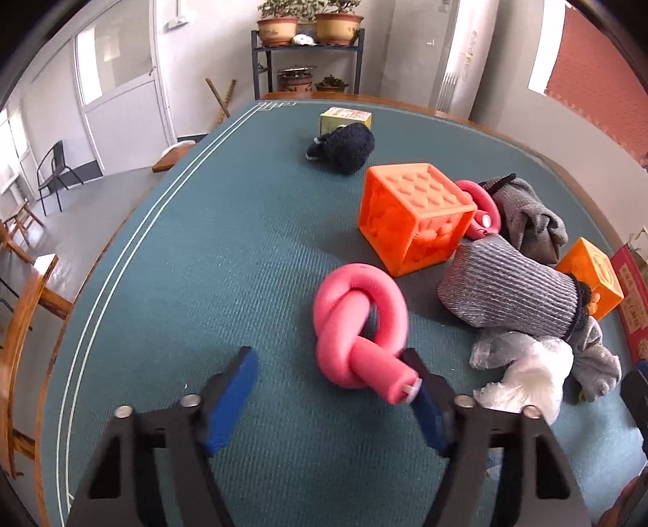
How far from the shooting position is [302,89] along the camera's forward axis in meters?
1.073

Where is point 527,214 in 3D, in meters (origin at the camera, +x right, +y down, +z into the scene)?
(0.162, -0.057, 0.147)

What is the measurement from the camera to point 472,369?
0.397 ft

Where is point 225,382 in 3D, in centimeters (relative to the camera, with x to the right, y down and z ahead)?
(-3.8, 3.6, 8.3)

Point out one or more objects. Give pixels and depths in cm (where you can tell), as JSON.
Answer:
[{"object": "dark sock ball", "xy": [344, 148], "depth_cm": 20.0}, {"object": "pink knotted foam tube", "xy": [357, 324], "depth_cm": 11.0}, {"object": "white plastic bag", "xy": [527, 373], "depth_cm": 8.9}, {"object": "yellow box", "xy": [344, 120]}, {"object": "studded orange cube", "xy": [413, 215], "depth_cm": 11.6}]

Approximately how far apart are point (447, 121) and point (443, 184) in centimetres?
46.3

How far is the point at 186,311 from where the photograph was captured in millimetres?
135

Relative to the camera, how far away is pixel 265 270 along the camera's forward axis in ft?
0.512

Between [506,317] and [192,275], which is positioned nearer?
[506,317]

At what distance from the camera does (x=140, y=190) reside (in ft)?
4.831

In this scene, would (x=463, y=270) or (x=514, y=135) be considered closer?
(x=463, y=270)

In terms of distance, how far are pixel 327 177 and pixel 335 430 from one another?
209mm

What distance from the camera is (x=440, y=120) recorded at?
41.6 cm

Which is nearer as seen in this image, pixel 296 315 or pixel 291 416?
pixel 291 416

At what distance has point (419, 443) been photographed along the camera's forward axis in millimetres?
99

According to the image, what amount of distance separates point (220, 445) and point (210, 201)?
0.200 meters

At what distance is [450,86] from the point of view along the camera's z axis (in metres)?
0.794

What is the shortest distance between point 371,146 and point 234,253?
0.520 feet
